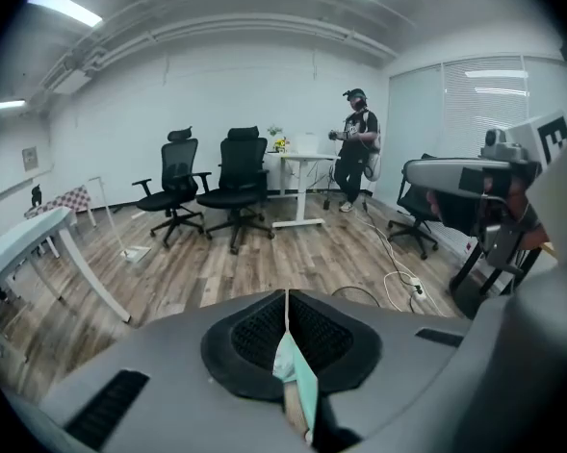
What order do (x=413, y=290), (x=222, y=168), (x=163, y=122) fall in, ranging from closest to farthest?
(x=413, y=290), (x=222, y=168), (x=163, y=122)

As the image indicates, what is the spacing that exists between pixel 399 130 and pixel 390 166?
0.644 m

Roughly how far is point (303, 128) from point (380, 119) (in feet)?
4.711

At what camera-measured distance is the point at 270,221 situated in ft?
5.482

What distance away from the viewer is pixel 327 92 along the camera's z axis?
1785 mm

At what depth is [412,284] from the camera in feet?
2.751

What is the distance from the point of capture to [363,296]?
679 millimetres

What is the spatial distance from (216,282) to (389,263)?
138.1 centimetres

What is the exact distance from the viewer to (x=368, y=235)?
4.760 ft

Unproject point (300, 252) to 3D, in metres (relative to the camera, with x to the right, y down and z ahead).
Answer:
(0.146, 0.222, 1.217)

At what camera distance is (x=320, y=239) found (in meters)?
1.386

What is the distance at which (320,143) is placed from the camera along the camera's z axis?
2.213 meters

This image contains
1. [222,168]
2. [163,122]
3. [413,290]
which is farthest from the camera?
[163,122]

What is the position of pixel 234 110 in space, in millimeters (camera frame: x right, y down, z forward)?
(-748, -1741, 1748)

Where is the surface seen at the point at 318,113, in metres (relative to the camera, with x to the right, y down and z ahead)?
(0.563, -1.839, 1.956)

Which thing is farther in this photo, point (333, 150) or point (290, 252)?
point (333, 150)

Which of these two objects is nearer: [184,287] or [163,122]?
[184,287]

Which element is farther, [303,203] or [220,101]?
[220,101]

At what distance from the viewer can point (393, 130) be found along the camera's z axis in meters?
1.806

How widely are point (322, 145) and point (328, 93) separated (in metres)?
0.912

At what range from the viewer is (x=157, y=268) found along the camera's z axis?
0.952 m

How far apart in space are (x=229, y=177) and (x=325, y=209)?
3.342ft

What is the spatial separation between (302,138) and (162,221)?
198.4 centimetres
